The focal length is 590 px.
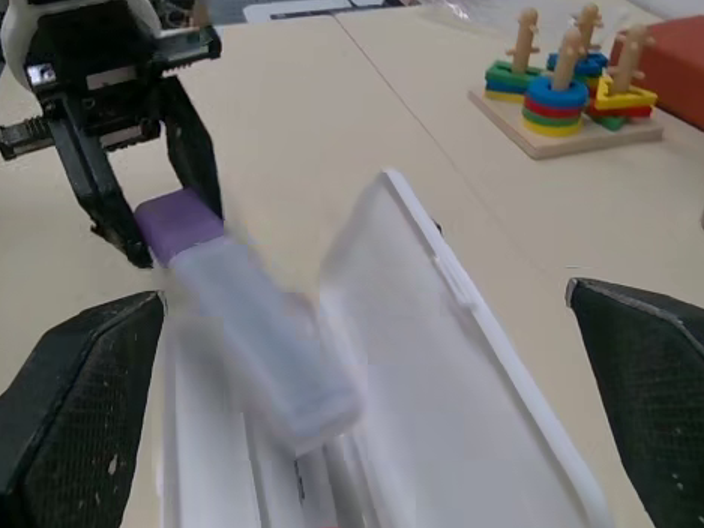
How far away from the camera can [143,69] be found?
227 millimetres

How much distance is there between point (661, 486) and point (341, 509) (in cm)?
19.8

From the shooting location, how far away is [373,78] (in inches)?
24.61

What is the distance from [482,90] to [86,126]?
0.442m

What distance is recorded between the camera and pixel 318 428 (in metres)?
0.225

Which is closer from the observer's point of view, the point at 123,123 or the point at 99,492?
the point at 99,492

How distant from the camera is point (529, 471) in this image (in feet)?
0.604

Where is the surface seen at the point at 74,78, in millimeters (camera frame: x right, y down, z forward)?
(-103, -69, 211)

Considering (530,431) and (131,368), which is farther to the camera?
(530,431)

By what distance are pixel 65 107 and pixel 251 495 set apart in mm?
179

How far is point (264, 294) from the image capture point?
0.250 meters

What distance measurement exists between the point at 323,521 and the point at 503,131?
396mm

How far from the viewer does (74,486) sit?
0.213 feet

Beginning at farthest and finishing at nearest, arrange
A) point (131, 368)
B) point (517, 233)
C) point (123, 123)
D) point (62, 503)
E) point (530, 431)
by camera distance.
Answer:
point (517, 233) > point (123, 123) > point (530, 431) > point (131, 368) > point (62, 503)

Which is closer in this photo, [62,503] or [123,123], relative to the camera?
[62,503]

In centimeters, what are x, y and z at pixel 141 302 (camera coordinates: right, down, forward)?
(-3.4, 0.6, 9.3)

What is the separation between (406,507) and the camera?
9.61 inches

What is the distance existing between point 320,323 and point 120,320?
0.250 metres

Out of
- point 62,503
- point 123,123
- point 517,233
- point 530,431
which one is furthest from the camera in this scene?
point 517,233

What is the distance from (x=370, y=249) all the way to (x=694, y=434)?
0.225 metres

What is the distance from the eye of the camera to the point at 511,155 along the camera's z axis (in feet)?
1.668

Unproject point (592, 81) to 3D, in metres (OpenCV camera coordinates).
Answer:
(0.223, -0.170, 0.559)

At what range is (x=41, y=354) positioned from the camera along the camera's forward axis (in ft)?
0.232
